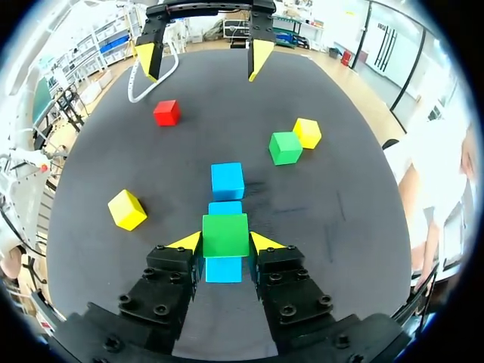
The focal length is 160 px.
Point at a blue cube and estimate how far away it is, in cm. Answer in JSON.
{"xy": [228, 177], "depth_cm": 15.5}
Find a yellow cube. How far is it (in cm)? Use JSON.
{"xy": [126, 211], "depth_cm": 13.5}
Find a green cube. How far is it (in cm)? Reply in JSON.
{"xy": [224, 232], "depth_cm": 9.4}
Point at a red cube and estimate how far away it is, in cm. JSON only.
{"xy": [167, 111], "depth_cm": 20.9}
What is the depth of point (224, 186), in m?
0.15
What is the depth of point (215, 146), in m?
0.21
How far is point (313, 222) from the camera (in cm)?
16.1
